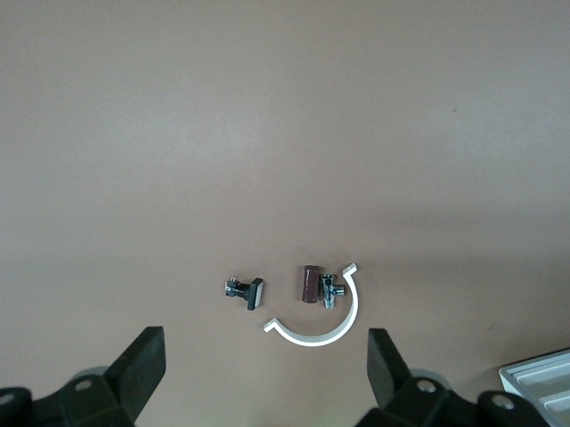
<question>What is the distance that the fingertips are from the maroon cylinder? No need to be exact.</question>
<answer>approximately 43 cm</answer>
